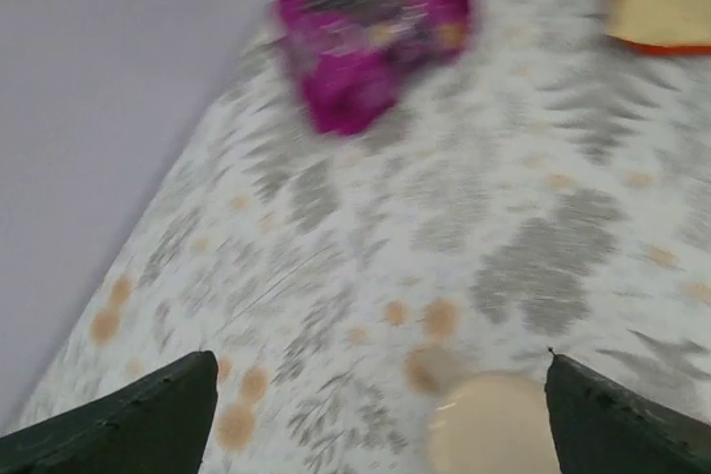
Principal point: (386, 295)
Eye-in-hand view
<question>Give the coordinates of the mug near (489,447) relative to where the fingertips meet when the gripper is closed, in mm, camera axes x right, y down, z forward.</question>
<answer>52, 55, 125</answer>
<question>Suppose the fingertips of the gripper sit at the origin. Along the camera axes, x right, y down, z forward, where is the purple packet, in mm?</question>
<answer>-8, -239, 311</answer>
